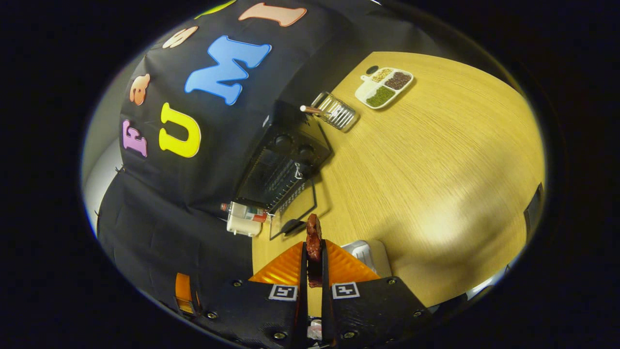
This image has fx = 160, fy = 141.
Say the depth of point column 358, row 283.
About 6.1 centimetres.
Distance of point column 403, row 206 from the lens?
Roughly 20.5 centimetres from the viewpoint.
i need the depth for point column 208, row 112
Maybe 53.1 centimetres.
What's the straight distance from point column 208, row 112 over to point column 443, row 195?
approx 83.3 centimetres
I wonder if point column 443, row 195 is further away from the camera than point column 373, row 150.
No
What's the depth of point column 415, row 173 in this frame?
Point column 415, row 173 sits about 20.4 centimetres away.
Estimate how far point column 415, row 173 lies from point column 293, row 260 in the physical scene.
Close to 22.0 centimetres.
